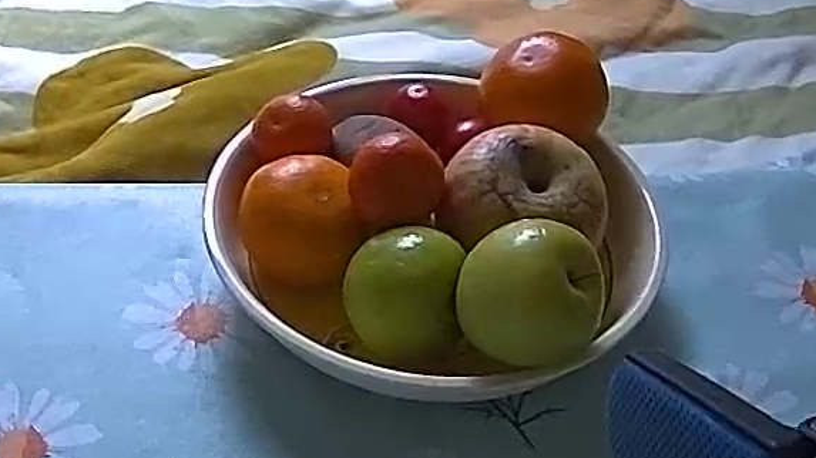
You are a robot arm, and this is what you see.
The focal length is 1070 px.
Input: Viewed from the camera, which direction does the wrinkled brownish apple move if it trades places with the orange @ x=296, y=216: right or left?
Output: Left.
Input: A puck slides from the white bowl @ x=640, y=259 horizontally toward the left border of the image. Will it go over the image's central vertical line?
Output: Yes.
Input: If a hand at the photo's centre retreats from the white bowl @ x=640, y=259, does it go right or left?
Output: Left.
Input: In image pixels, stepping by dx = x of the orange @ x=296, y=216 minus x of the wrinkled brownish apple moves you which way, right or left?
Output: Left.
